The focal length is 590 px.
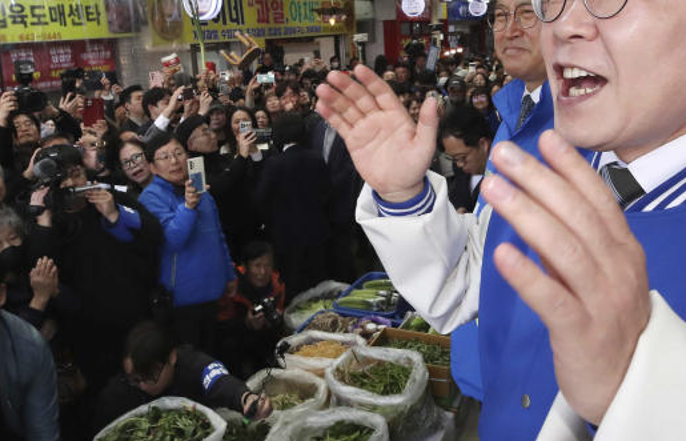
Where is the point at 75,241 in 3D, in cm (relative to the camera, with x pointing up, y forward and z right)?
(-11, 313, -144)

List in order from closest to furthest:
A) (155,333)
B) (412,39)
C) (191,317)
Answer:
1. (155,333)
2. (191,317)
3. (412,39)

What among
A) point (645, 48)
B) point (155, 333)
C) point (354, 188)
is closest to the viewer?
point (645, 48)

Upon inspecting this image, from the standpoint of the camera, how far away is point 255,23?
11.7 m

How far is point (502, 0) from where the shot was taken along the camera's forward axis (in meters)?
2.52

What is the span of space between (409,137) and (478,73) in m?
9.02

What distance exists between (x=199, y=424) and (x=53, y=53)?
297 inches

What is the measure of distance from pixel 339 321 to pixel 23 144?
297 centimetres

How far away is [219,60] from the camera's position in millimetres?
11616

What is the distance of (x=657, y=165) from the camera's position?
964 millimetres

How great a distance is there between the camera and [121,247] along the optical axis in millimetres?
3232

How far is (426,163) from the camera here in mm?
1209

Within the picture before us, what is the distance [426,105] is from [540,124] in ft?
2.37

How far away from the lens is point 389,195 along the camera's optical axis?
1247 millimetres

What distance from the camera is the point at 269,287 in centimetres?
402

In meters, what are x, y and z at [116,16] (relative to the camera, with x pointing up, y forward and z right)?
(3.10, 8.62, -3.43)

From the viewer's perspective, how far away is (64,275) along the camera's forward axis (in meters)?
3.17

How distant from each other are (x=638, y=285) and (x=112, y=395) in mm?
2591

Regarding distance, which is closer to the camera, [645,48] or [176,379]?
[645,48]

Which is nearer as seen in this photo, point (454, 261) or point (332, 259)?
point (454, 261)

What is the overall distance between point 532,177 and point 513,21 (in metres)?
2.09

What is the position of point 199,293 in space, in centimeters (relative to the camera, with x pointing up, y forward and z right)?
(-44, 356, -88)

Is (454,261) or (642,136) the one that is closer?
(642,136)
